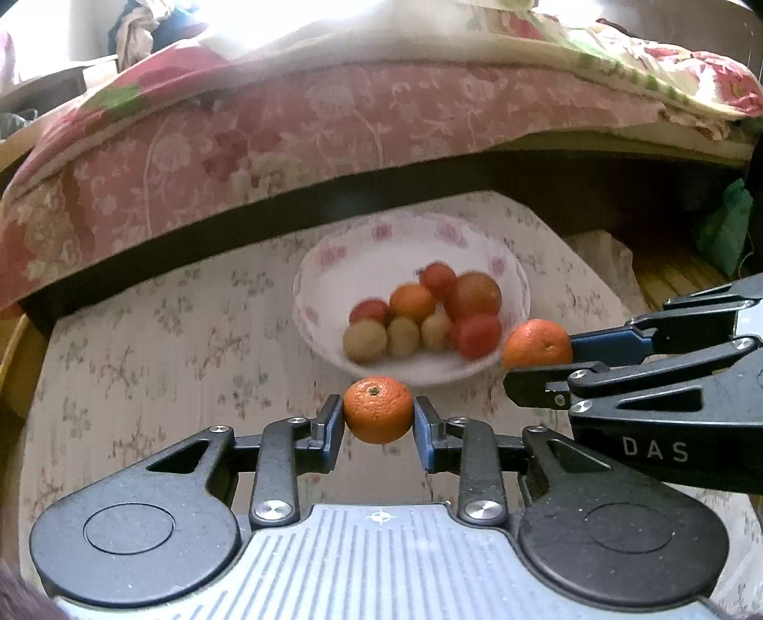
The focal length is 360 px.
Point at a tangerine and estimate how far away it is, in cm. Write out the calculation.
Pixel: (377, 403)
Opposite edges: (378, 376), (378, 443)
Size in pixels = 443 - 376 = 67 px
True size ≈ 2.9 cm
Depth = focal length · true size / size in pixels = 360 · 2.9 / 67 = 15.6 cm
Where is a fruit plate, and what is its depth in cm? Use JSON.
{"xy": [380, 253], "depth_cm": 32.2}
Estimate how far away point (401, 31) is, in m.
0.277
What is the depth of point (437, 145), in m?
0.346
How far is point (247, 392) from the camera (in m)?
0.247
